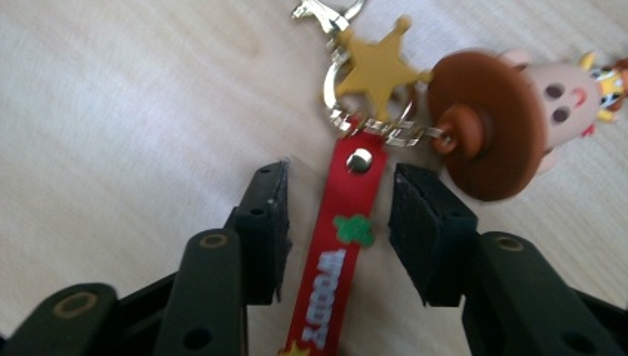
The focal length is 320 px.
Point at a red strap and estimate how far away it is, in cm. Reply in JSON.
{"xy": [351, 187], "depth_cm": 10.9}
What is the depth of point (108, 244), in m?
0.110
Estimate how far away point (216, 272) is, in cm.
5.9
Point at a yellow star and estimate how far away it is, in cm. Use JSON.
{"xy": [382, 71], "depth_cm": 10.1}
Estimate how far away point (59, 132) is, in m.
0.106
